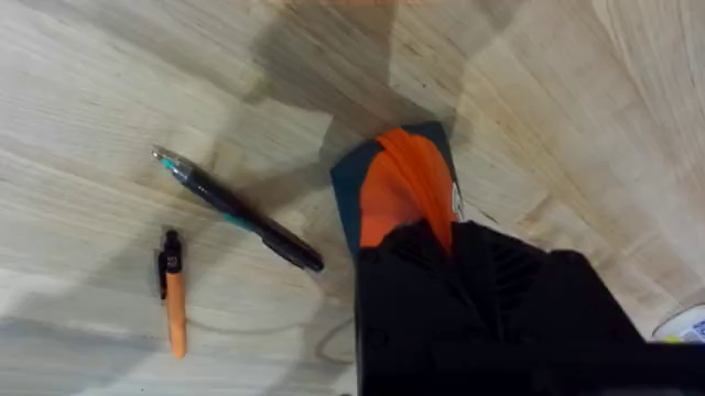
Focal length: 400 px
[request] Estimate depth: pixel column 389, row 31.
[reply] Roughly 20.3cm.
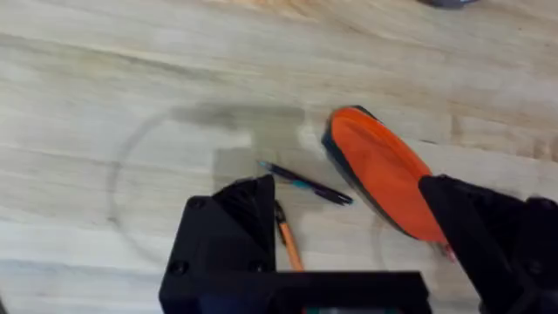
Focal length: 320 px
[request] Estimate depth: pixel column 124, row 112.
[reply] Roughly 40.6cm.
